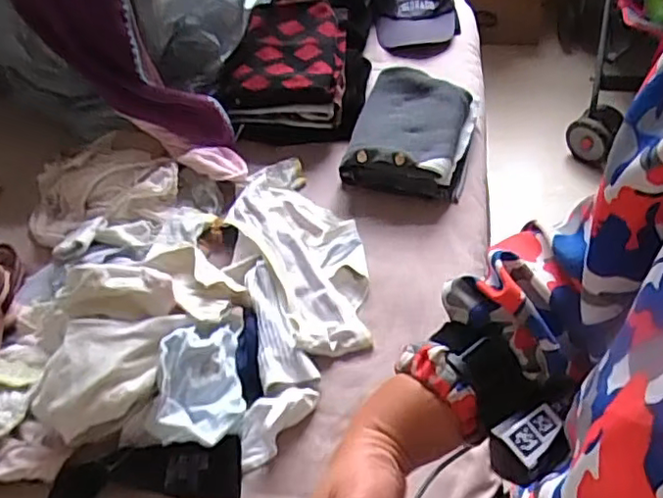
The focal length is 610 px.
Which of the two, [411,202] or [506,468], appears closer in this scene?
[506,468]

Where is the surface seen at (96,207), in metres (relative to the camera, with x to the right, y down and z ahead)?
(-0.369, -0.069, 1.031)

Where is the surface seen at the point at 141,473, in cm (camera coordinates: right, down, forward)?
(-22.8, 27.3, 80.5)

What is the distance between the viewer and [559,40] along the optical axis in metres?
1.756

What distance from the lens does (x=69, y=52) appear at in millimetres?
998

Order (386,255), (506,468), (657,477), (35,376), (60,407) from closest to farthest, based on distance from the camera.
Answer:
(657,477)
(506,468)
(60,407)
(35,376)
(386,255)

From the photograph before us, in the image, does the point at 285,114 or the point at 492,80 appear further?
the point at 492,80

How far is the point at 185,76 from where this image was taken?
1.053 meters

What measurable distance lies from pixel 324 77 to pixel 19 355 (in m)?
0.603

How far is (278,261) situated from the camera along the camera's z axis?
3.063 ft

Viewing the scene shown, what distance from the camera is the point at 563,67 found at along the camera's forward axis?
1.800m

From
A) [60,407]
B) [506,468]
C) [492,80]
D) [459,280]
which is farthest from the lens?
[492,80]

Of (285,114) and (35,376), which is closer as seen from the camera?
(35,376)

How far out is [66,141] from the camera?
1.185m

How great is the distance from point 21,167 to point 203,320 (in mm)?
643

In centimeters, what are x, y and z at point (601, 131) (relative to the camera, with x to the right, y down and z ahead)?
(72.0, -31.1, 153.1)

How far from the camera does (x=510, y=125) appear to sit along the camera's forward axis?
1.836 m

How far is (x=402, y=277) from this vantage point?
36.83 inches

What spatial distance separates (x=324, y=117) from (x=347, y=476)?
2.669 ft

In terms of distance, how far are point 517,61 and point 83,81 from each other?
1233 millimetres

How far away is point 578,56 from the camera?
1786 mm

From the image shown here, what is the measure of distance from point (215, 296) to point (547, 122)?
1377mm

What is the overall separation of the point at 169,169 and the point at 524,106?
120.5 centimetres
